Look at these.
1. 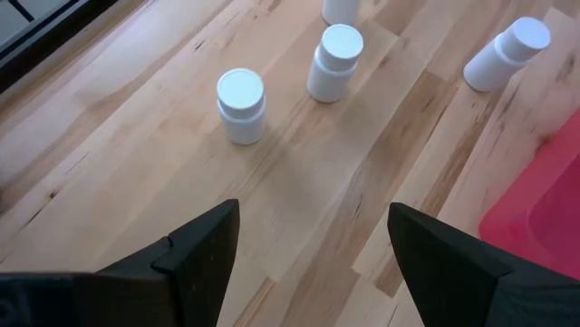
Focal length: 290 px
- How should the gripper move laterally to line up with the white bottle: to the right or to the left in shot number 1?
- Right.
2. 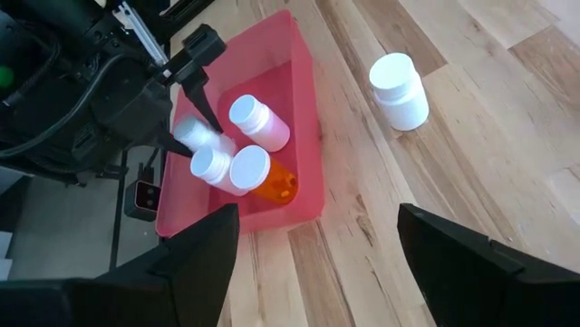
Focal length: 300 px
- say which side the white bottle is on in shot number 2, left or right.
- Right.
